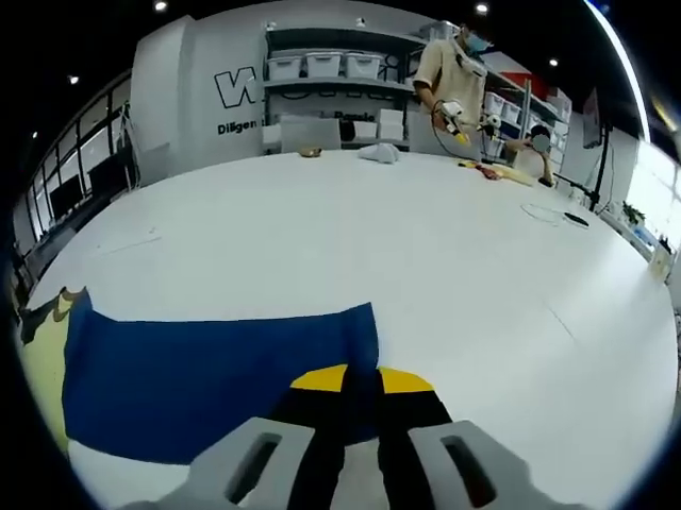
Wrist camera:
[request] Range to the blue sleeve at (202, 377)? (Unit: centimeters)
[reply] 10.3
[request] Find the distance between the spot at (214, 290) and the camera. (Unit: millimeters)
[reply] 174
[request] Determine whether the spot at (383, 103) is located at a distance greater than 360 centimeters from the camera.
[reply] no
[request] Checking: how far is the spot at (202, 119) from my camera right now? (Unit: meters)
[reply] 1.607
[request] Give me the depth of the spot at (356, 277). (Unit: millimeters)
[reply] 196
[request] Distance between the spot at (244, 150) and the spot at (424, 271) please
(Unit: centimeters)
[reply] 249.8
